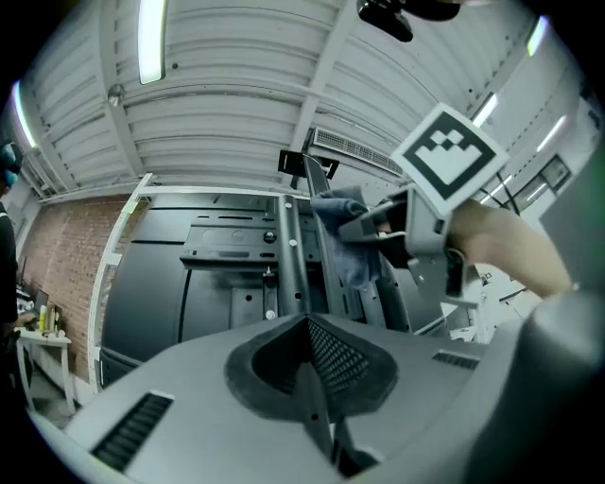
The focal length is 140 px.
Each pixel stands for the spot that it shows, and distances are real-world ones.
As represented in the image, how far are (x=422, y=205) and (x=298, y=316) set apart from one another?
12.4cm

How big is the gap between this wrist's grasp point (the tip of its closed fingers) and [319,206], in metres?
0.129

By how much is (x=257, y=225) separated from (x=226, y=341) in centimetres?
27.4

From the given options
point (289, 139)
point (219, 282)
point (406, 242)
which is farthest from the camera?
point (289, 139)

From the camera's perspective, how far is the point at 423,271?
4.09 inches

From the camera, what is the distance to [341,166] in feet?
4.626

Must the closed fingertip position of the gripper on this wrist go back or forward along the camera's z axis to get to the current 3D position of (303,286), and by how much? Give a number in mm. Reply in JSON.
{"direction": "forward", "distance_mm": 111}

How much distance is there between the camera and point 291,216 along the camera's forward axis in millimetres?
288

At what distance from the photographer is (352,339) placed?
6.7cm

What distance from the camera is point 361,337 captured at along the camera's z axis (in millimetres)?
68

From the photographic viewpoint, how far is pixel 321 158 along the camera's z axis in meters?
0.542

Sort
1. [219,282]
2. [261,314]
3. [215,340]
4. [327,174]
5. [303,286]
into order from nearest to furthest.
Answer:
[215,340], [303,286], [261,314], [219,282], [327,174]

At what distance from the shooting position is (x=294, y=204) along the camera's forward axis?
0.310 m

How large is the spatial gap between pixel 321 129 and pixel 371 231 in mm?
1459

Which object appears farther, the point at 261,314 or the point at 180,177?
the point at 180,177

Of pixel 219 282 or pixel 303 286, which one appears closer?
pixel 303 286

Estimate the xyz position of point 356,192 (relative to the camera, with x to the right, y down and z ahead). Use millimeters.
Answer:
(76, -70, 186)

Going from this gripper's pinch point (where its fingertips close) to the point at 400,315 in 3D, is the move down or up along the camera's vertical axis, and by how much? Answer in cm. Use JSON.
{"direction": "down", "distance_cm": 9.3}

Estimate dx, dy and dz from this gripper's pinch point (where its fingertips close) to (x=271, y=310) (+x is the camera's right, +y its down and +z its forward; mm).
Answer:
(-70, 85, 160)

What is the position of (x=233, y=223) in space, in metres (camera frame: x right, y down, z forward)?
(-0.157, -0.043, 0.303)

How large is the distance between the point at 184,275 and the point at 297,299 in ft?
0.955

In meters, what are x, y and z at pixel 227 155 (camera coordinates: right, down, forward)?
(-0.885, -1.029, 1.420)

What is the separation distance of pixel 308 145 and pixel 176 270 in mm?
1493

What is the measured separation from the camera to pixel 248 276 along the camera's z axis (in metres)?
0.325

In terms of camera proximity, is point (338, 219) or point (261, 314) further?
point (261, 314)

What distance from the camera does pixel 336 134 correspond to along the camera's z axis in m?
1.183

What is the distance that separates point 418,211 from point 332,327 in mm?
102
